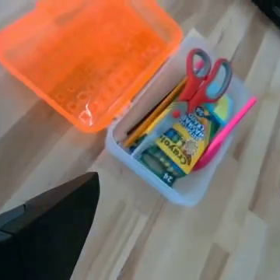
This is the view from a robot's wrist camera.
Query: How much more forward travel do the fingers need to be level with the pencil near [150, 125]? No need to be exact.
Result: About 8 inches.
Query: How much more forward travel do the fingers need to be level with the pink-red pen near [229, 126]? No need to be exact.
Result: About 9 inches.
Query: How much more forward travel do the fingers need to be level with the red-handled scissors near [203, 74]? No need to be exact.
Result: About 10 inches.
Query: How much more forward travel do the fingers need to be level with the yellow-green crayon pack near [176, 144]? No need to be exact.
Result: About 8 inches.
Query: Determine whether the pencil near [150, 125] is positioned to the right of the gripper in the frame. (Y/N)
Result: N.
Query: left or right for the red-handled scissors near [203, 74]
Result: Right.
